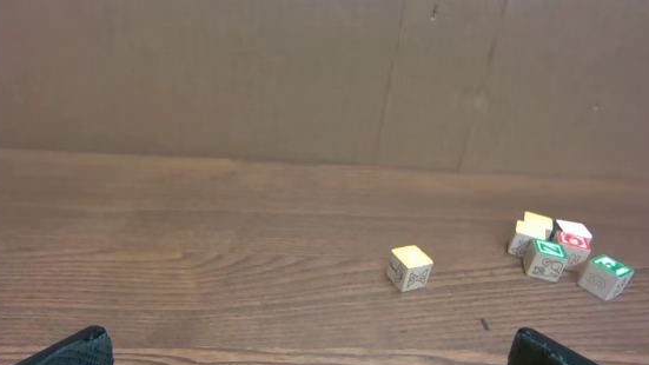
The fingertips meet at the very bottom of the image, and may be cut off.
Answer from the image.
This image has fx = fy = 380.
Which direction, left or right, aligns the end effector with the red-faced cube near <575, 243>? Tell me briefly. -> From what I can see, right.
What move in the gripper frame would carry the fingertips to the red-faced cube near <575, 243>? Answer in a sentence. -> The gripper should go 293 mm to the right, 139 mm down and 287 mm forward.
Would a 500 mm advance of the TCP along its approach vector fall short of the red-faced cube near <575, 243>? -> nope
